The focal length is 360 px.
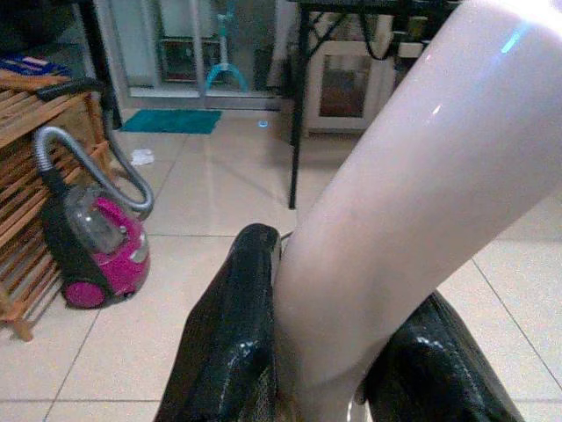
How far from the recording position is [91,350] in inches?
30.82

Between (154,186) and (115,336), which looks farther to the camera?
(154,186)

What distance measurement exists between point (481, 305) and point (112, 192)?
1.01m

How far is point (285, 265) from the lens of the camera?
0.211ft

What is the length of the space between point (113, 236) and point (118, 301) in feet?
0.57

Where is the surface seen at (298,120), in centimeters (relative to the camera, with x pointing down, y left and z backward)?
(-25.4, -4.9, -106.3)

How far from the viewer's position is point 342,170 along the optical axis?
6.4 centimetres

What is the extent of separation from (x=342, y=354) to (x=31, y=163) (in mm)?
1021

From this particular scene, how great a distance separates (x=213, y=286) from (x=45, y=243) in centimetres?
99.9

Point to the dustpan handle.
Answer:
[394,202]

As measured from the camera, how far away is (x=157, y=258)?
1009 millimetres

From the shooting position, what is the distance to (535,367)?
74.8cm

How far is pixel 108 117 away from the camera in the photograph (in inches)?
43.88

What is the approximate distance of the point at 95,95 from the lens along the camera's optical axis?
1026 mm

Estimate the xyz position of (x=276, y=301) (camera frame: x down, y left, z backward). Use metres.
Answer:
(0.017, 0.001, -0.065)

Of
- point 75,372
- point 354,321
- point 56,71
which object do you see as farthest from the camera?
point 56,71

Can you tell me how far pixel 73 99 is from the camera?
36.16 inches

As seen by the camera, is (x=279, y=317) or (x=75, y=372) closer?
(x=279, y=317)
